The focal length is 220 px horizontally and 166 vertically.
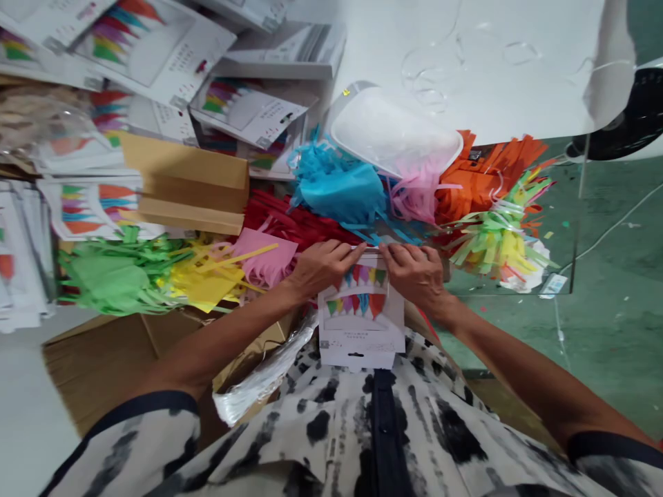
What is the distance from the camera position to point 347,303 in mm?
433

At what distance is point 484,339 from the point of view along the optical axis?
28.3 cm

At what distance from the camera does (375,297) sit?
431mm

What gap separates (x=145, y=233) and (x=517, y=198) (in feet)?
2.167

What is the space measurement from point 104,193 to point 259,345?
63.4 centimetres

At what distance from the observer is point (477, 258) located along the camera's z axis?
35.1 cm

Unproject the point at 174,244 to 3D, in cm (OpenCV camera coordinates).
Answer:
(-31.4, -1.0, 44.7)

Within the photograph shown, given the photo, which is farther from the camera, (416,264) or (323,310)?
(323,310)

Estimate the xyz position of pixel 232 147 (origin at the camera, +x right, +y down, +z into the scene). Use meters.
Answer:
(-0.169, -0.230, 0.381)

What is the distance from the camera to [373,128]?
36.4 centimetres

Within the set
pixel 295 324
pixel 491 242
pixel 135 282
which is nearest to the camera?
pixel 491 242

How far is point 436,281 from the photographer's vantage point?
340mm

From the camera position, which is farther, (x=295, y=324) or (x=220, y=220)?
(x=295, y=324)

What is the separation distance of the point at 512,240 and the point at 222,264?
1.612 ft

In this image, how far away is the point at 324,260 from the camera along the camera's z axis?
338mm

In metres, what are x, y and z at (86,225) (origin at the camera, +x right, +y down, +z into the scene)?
(-0.470, -0.059, 0.435)

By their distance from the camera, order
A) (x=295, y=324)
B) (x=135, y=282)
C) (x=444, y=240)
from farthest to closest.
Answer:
(x=295, y=324), (x=135, y=282), (x=444, y=240)

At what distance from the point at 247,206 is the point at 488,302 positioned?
5.092 feet

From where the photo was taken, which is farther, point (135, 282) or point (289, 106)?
point (135, 282)

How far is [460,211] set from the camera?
0.381 m

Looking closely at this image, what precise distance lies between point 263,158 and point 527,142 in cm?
46.3

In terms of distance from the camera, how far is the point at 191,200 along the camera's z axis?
40.0cm

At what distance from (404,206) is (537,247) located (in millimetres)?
279
